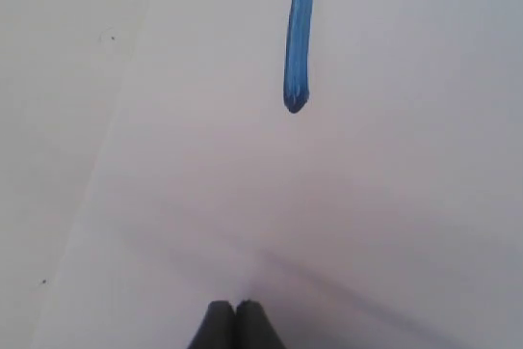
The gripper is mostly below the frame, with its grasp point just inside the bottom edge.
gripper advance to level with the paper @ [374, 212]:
38mm
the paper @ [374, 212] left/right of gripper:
Right
